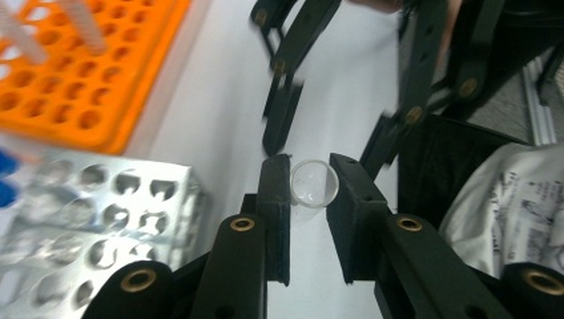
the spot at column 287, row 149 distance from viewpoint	11.3 inches
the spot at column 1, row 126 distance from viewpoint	9.1 inches
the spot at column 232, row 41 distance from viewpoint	12.8 inches
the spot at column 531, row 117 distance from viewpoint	41.9 inches
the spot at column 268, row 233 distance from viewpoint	3.1 inches
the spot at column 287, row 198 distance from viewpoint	3.2 inches
